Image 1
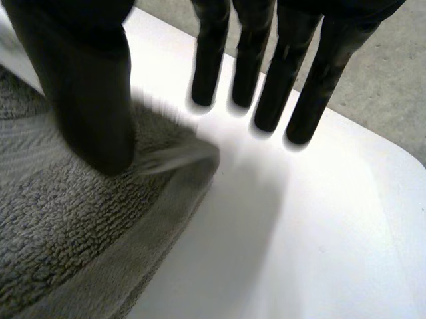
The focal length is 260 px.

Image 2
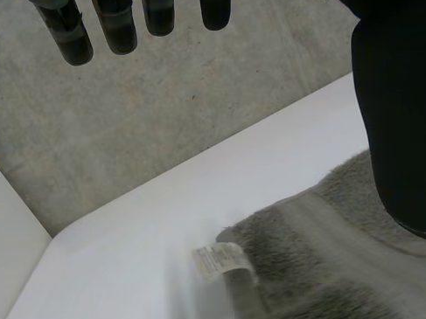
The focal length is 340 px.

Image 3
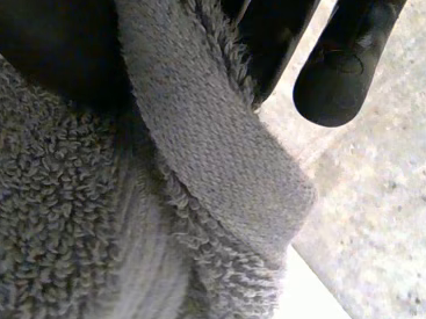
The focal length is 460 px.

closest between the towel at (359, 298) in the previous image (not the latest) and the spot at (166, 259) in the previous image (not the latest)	towel at (359, 298) in the previous image (not the latest)
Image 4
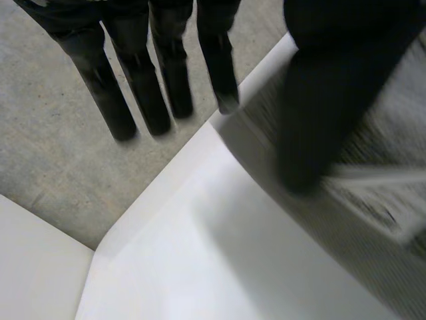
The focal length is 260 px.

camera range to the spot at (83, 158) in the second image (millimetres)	633
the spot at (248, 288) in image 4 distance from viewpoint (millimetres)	152
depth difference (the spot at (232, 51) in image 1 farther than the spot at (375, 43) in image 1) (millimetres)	79
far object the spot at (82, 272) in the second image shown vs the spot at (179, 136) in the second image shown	spot at (179, 136) in the second image shown
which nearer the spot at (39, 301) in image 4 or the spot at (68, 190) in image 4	spot at (39, 301) in image 4
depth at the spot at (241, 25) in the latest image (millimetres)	502
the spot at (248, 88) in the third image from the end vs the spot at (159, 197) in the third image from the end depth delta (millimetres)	102
